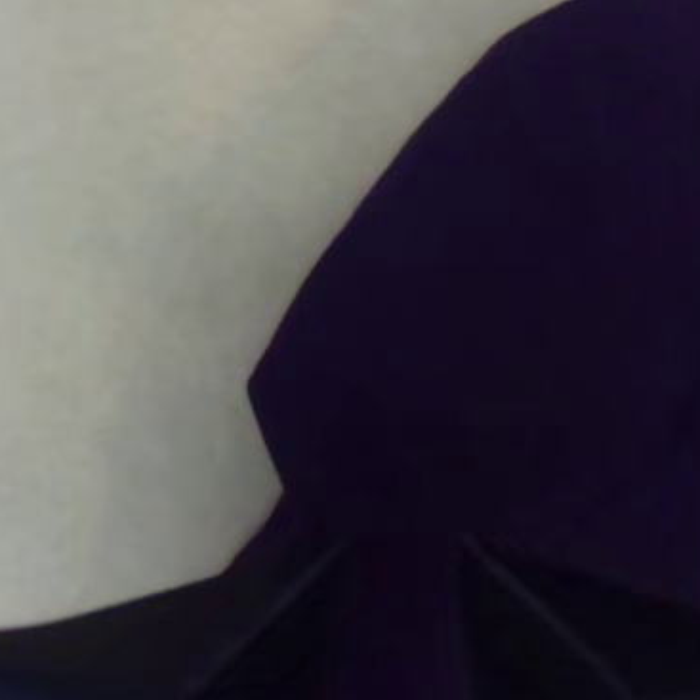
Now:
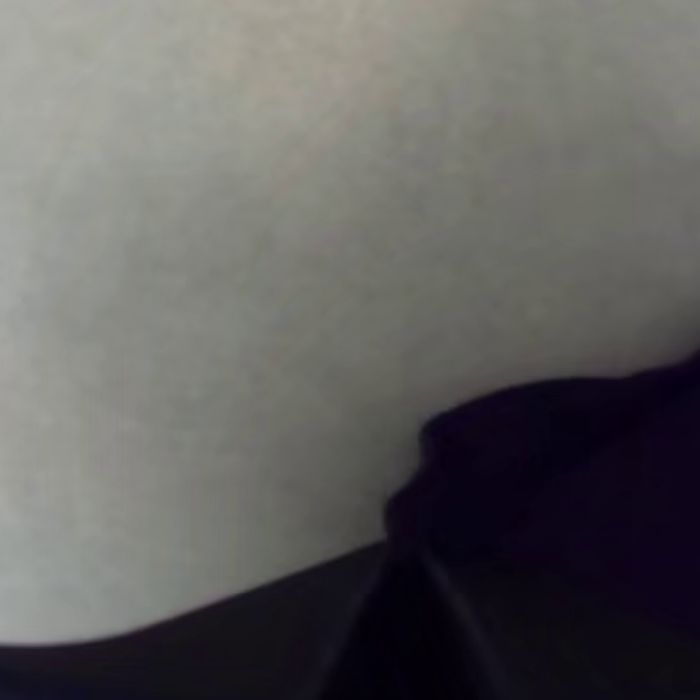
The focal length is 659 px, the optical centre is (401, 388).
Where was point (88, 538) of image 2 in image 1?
[221, 468]
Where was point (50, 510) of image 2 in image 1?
[192, 446]
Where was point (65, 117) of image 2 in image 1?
[212, 168]
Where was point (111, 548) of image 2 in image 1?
[239, 476]
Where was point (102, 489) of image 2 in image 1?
[235, 431]
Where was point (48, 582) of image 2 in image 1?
[184, 504]
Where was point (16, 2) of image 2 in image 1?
[166, 79]
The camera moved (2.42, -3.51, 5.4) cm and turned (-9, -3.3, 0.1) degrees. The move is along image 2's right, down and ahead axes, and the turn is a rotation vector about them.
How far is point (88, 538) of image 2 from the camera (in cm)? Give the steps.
Same point in image 1: (221, 468)
Lens distortion: too large to triangulate
Depth ≈ 11.7 cm
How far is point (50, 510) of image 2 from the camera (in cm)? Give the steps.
Same point in image 1: (192, 446)
Lens distortion: too large to triangulate
Depth ≈ 11.5 cm
